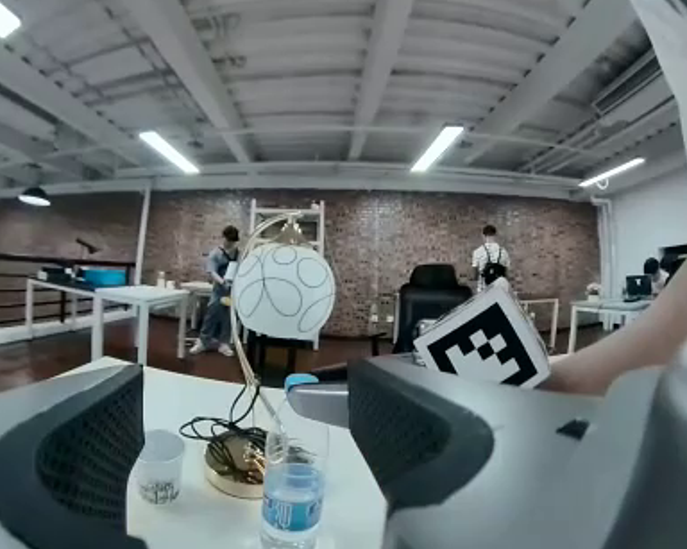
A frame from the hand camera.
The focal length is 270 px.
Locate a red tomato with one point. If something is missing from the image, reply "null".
null
Give the pixel coordinates of the cup. If something is missing from the image, reply "null".
x=160, y=465
the lamp at pixel x=285, y=290 or the point at x=433, y=142 nearer to camera
If something is missing from the image, reply "null".
The lamp at pixel x=285, y=290
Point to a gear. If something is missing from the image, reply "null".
null
